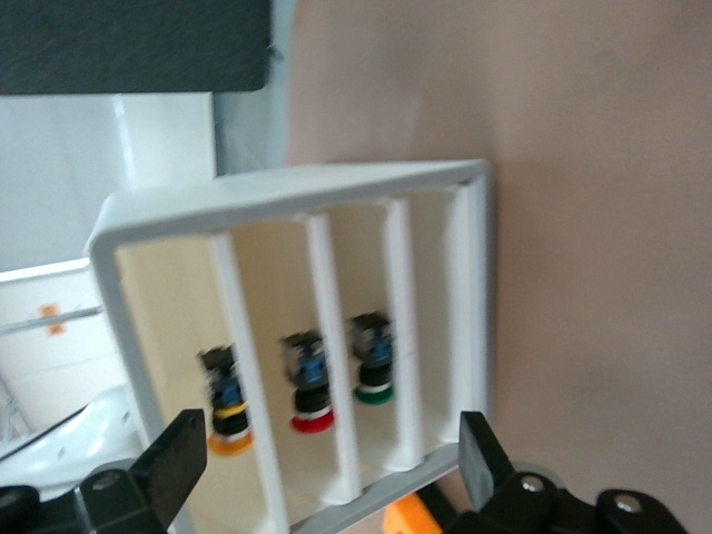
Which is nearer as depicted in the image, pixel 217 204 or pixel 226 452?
pixel 217 204

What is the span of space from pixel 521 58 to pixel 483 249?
14.8cm

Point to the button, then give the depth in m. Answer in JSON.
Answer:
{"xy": [230, 427], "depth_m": 0.333}

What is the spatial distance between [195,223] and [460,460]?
18.7 cm

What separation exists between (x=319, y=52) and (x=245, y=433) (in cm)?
48.2

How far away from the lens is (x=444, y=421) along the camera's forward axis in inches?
17.27

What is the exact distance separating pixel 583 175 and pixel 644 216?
0.05 m

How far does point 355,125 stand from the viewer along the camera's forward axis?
534mm

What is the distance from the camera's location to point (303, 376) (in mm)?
344

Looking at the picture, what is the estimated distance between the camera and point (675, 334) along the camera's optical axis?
25.9cm

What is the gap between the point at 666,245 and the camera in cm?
25.4

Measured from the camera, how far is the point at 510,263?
14.25 inches

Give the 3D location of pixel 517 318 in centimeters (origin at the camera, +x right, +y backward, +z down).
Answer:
(13.5, -36.7, 4.0)

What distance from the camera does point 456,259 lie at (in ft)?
1.25

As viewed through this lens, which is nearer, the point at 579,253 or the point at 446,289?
the point at 579,253

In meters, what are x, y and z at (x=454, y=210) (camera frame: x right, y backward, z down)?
(0.080, -0.365, -0.052)

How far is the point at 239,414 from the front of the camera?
1.096 ft

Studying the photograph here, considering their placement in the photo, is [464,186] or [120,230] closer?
[120,230]
